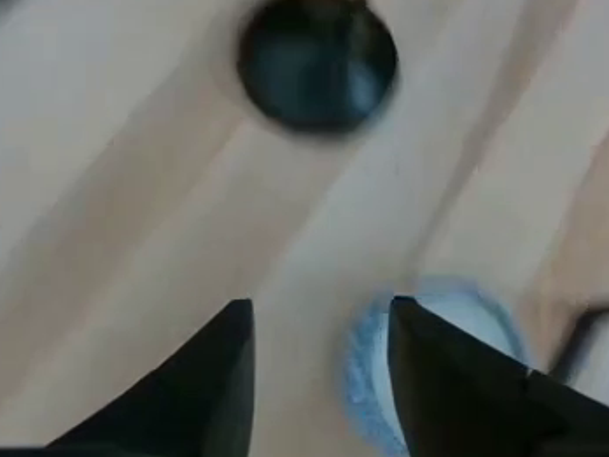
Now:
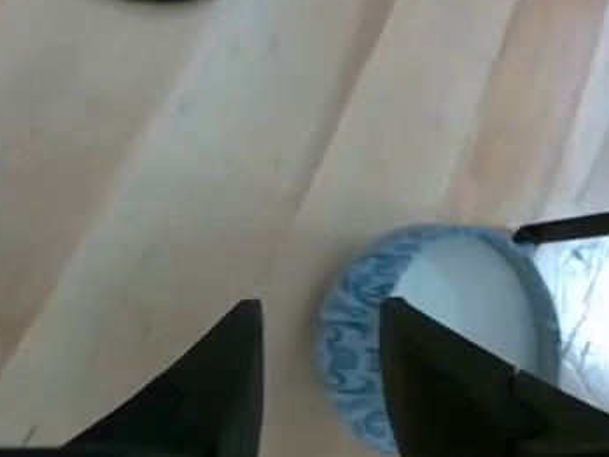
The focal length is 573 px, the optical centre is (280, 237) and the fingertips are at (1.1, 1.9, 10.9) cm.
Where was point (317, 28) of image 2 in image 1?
[431, 157]
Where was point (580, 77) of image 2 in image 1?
out of view
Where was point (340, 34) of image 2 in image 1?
[448, 161]
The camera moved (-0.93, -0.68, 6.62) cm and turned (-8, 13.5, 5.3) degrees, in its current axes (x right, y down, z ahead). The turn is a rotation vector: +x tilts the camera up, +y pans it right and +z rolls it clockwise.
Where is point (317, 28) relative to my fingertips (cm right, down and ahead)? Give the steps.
Match in image 1: (431, 157)
Lens distortion: small
With the camera's turn undone = (431, 157) rotated by (8, -13.5, -5.3) degrees = (283, 69)
Disparity in y = 69 − 28 = 41 px
Pixels from centre = 69 − 237 = -168 px
Depth = (focal length × move down − pixels from centre × move ahead) ÷ disparity = (573 × (-0.68) − (-168) × 6.62) ÷ 41 = (-389.64 − (-1112.16)) ÷ 41 = 722.52 ÷ 41 = 17.6 cm
Right of the camera = (x − centre x) × depth ÷ focal length = (317 − 280) × 17.6 ÷ 573 = 1.1 cm
Down from the camera = (y − centre y) × depth ÷ focal length = (28 − 237) × 17.6 ÷ 573 = -6.4 cm
From the fingertips = (right, down, depth) − fingertips = (1.1, -6.4, 17.6) − (1.1, 1.9, 10.9) = (0.0, -8.3, 6.7) cm
If I closed now, would that point be between the fingertips? no
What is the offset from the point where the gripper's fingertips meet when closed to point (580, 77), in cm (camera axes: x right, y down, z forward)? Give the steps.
Match in image 1: out of view, so can't triangulate
Estimated depth ≈ 21.9 cm
Right of the camera = (x − centre x) × depth ÷ focal length = (580 − 280) × 21.9 ÷ 573 = 11.5 cm
Down from the camera = (y − centre y) × depth ÷ focal length = (77 − 237) × 21.9 ÷ 573 = -6.1 cm
From the fingertips = (right, down, depth) − fingertips = (11.5, -6.1, 21.9) − (1.1, 1.9, 10.9) = (10.4, -8.0, 11.0) cm
If I closed now, would that point be between the fingertips? no
